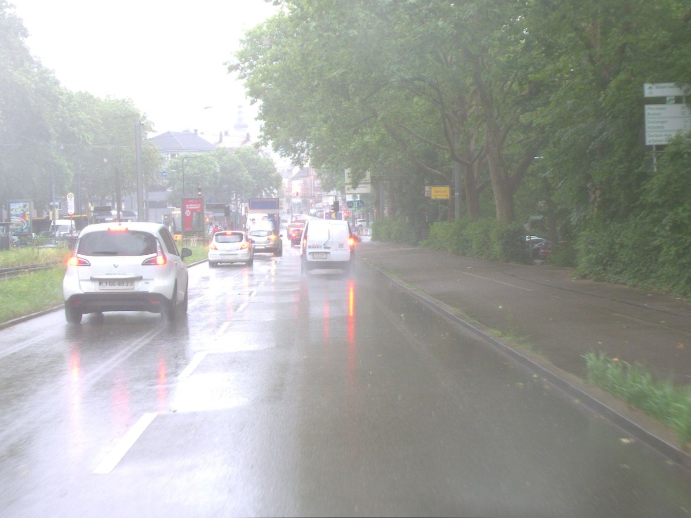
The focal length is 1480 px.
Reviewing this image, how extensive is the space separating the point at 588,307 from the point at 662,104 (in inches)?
250

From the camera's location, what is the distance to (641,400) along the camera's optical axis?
1132 centimetres

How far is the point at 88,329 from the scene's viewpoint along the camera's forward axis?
22845 mm

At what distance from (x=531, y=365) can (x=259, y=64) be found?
5916cm

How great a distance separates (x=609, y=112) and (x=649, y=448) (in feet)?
77.0

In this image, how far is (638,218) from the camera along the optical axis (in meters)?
33.4

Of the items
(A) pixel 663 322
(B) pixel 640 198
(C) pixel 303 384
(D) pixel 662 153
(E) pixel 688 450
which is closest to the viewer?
(E) pixel 688 450

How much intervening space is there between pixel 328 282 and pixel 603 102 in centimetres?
1625

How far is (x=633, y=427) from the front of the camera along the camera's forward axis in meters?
11.0

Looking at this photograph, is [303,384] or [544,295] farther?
[544,295]

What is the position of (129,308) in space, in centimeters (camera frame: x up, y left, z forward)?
(-78, 344, 2354)

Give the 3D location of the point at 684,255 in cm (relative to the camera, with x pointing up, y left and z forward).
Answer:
(6, -623, 2719)

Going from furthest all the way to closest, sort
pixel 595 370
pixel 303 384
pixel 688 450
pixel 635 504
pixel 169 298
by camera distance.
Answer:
pixel 169 298
pixel 303 384
pixel 595 370
pixel 688 450
pixel 635 504

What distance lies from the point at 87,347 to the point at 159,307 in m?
1.28

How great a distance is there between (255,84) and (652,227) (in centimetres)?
3742

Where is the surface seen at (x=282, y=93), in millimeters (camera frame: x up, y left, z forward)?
(7148, 2763, 64501)

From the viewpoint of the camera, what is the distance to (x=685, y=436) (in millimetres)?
9939

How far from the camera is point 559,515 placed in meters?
7.82

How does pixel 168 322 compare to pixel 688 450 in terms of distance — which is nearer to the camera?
pixel 688 450

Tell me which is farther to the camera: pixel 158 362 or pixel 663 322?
pixel 158 362

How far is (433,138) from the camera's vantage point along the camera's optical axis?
77.9m

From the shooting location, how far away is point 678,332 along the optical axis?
1847cm

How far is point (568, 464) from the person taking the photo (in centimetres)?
933
